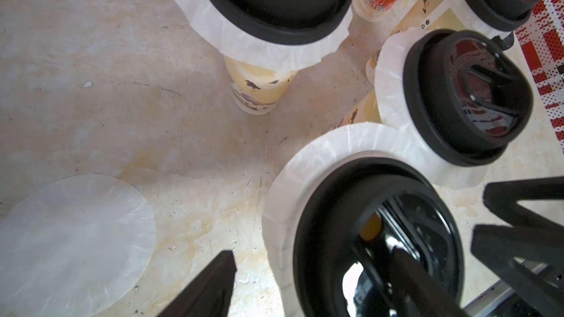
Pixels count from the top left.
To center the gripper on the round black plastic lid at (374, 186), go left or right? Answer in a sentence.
From the hand's current position, the round black plastic lid at (374, 186) is to the right.
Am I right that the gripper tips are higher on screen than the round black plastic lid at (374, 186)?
No.
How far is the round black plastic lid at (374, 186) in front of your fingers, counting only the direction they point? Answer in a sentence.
Only counting the approach direction, the round black plastic lid at (374, 186) is forward of the fingertip plane by 14 mm.
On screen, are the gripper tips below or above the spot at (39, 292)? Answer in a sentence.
In the photo, the gripper tips are above the spot at (39, 292).
